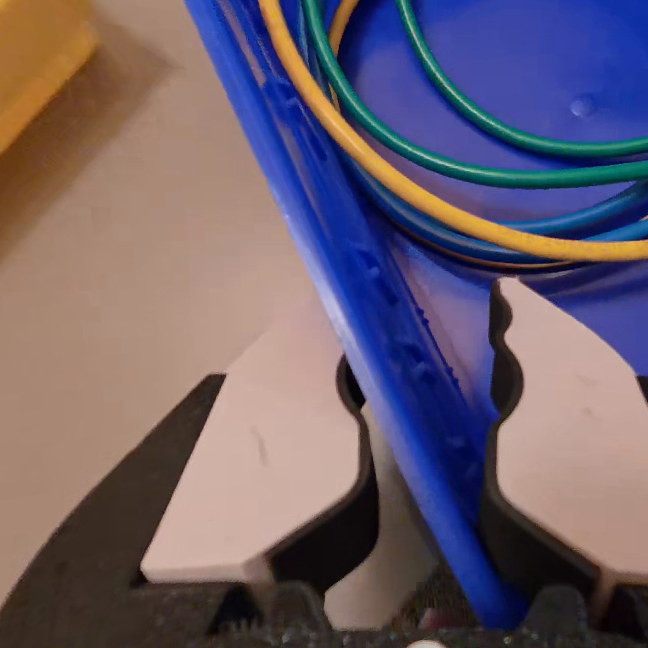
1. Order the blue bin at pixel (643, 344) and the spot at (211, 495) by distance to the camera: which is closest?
the spot at (211, 495)
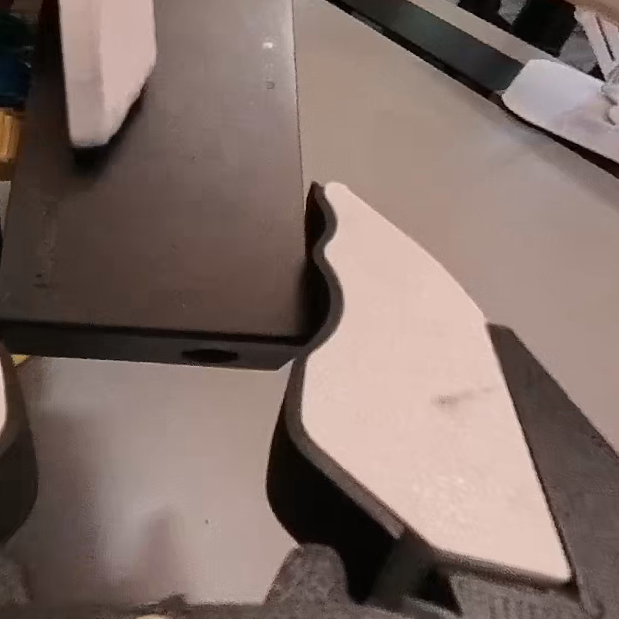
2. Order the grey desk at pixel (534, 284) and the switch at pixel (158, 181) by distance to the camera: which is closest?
the switch
